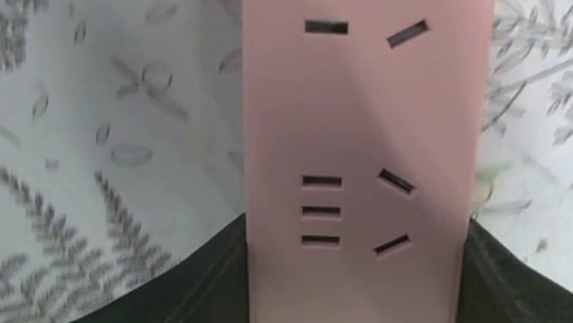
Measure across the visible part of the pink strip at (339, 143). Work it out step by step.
Physical span: about 4.2 cm
Endpoints: (246, 143), (476, 143)
Span in pixels = 476 - 246 = 230 px
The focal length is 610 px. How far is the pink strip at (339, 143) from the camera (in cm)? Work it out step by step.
Depth = focal length * physical span / span in pixels = 610 * 4.2 / 230 = 11.1 cm
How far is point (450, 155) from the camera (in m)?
0.114
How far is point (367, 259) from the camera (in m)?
0.122
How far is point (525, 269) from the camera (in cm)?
10.5
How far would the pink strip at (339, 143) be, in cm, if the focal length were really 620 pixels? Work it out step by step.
Depth = focal length * physical span / span in pixels = 620 * 4.2 / 230 = 11.3 cm
